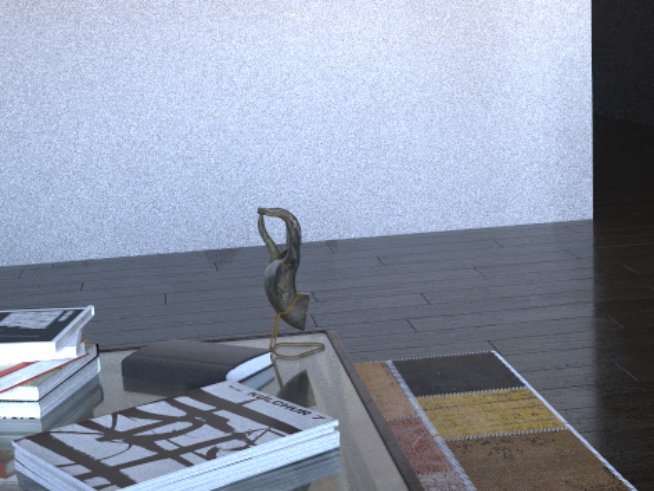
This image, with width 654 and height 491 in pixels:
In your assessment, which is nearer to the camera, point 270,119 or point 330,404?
point 330,404

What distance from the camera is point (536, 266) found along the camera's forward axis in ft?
13.7

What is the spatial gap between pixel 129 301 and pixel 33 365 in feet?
7.88

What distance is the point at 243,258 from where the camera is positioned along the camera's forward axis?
4.58m

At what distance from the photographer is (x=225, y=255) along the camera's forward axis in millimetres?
4652

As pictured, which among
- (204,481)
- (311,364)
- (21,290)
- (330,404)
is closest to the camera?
(204,481)

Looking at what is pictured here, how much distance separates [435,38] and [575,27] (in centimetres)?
56

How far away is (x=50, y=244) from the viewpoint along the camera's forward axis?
4.70 m

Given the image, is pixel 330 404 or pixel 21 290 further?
pixel 21 290

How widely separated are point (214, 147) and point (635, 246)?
161 centimetres

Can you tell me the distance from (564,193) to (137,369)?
136 inches

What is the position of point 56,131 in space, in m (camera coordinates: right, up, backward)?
(-1.02, 0.43, -4.63)

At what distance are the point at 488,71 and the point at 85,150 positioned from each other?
1.58 m

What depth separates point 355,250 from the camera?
182 inches

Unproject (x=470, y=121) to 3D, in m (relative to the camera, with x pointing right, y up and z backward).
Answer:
(0.56, 0.49, -4.84)

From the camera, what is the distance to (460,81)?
4801 mm

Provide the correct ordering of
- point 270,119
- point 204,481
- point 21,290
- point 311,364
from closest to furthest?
point 204,481 < point 311,364 < point 21,290 < point 270,119

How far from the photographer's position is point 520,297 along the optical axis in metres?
3.76

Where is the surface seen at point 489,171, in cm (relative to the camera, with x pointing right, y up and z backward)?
(65, 29, -489)

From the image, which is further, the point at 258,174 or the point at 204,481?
the point at 258,174

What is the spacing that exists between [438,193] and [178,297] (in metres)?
1.32

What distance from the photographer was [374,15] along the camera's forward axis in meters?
4.71

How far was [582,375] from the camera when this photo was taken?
9.72 feet
